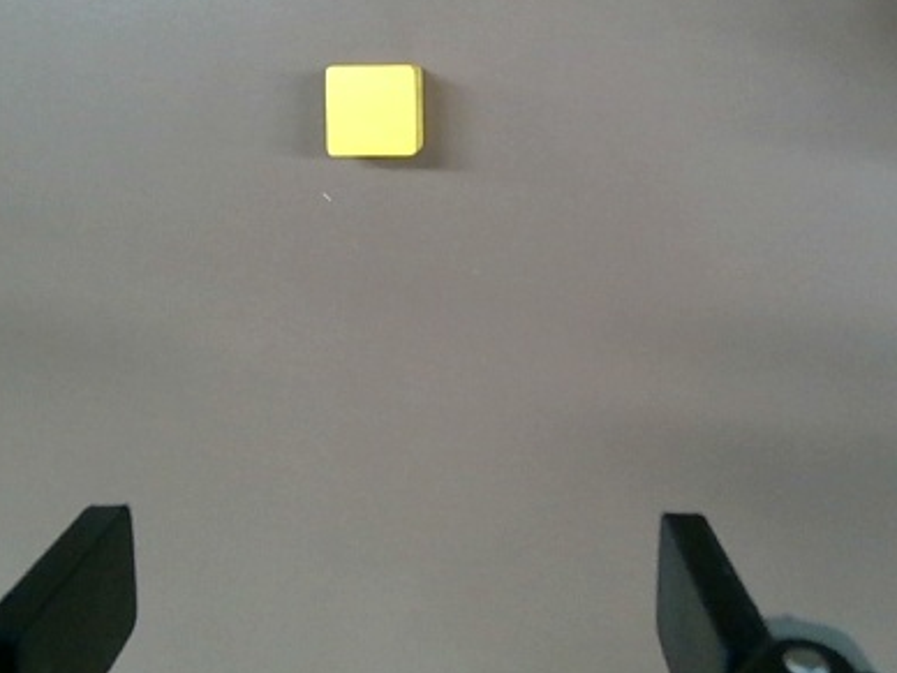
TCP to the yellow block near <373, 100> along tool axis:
336 millimetres.
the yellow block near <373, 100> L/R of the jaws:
Left.
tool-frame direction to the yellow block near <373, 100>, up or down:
Up.
